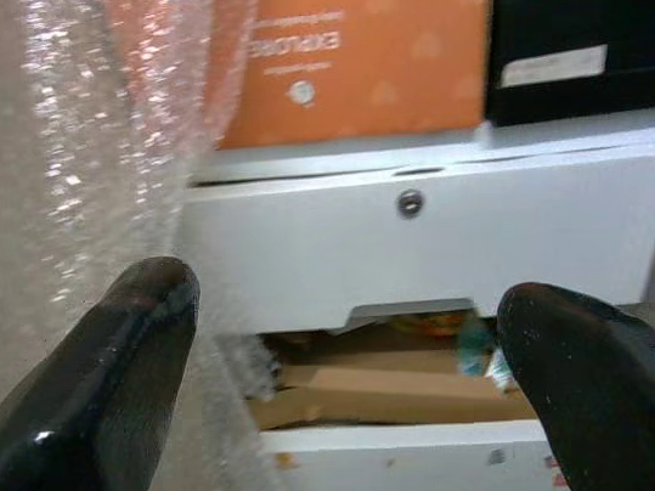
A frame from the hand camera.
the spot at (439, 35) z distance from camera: 13.8 in
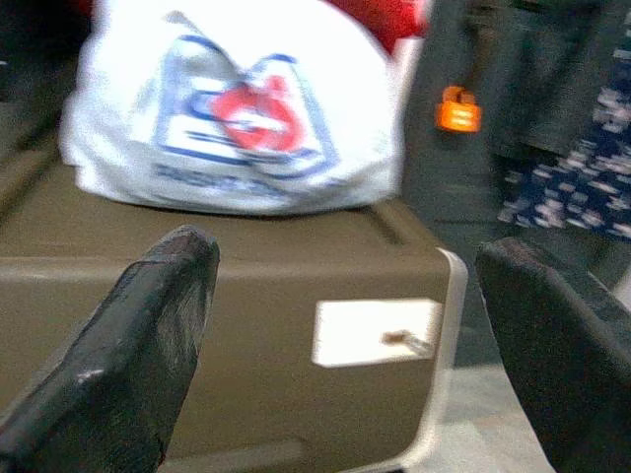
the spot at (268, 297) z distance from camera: 11.2 in
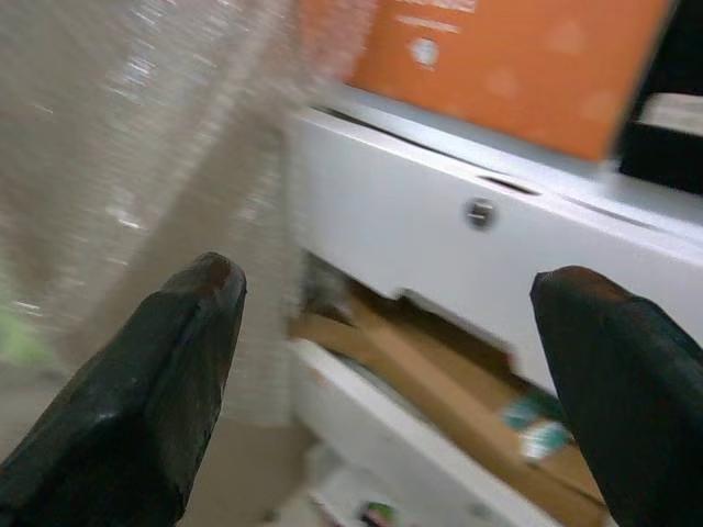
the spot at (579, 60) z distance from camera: 9.8 in
